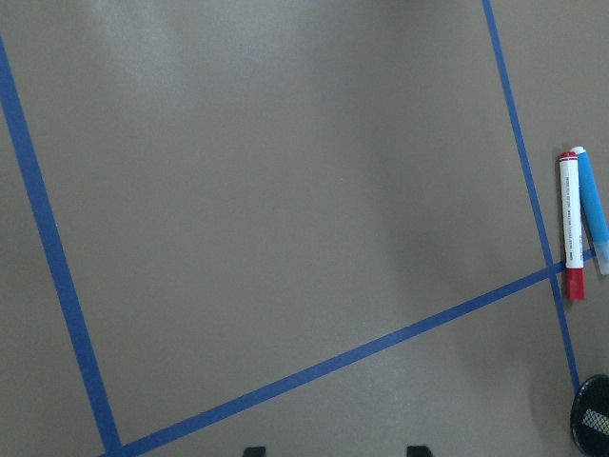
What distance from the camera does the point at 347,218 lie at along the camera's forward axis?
34.5 cm

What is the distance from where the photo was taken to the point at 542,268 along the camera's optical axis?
1.386 ft

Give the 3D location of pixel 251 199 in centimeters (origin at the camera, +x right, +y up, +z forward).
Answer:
(-3.8, 2.2, 31.6)

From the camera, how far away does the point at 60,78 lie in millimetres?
272

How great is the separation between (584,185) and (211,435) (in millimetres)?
411

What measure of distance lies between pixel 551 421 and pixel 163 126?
43.3 centimetres

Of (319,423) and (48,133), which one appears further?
(319,423)

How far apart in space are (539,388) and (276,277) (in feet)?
0.928

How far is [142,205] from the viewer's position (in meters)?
0.288

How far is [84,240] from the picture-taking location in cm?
27.4

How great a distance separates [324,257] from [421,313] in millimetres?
100

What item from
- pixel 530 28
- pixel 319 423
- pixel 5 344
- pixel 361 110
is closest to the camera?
pixel 5 344

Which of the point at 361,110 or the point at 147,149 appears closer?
the point at 147,149

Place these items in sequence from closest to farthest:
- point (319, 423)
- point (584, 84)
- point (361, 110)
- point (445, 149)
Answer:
point (319, 423) < point (361, 110) < point (445, 149) < point (584, 84)

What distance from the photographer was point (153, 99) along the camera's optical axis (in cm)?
29.3

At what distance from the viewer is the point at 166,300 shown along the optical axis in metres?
0.291

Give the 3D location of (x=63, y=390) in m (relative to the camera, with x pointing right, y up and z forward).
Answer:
(-0.146, -0.097, 0.266)

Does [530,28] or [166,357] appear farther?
[530,28]

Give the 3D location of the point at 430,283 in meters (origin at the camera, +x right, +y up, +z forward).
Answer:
(0.106, -0.045, 0.372)

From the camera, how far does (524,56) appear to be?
1.392 feet

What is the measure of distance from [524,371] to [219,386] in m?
0.284

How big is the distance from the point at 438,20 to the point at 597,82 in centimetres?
20.8

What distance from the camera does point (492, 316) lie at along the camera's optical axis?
0.396 m
